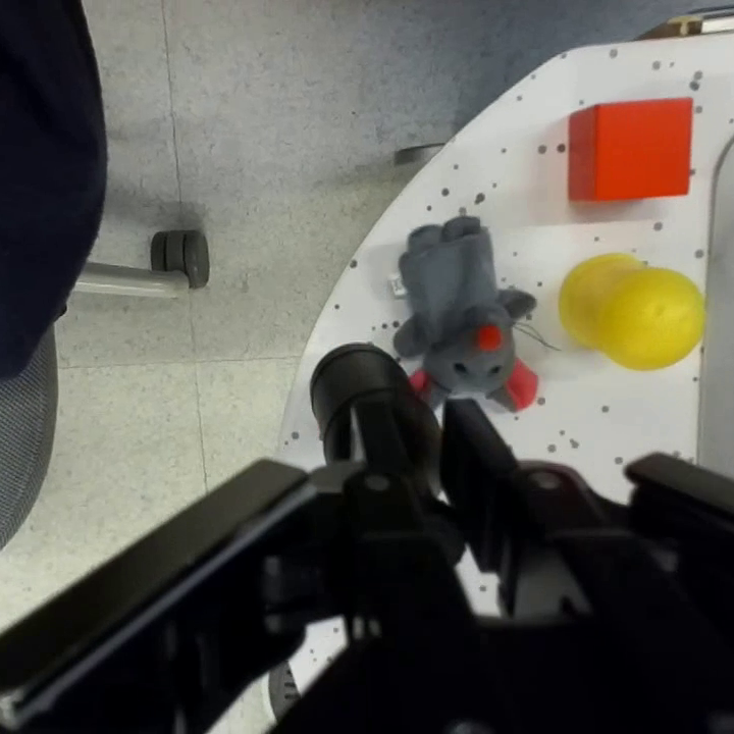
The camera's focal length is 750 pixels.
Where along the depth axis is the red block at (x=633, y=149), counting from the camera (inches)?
8.9 inches
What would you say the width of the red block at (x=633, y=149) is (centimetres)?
3.6 centimetres
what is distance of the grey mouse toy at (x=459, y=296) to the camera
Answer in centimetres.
24.6 centimetres
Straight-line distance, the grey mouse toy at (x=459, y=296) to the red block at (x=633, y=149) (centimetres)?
6.8 centimetres
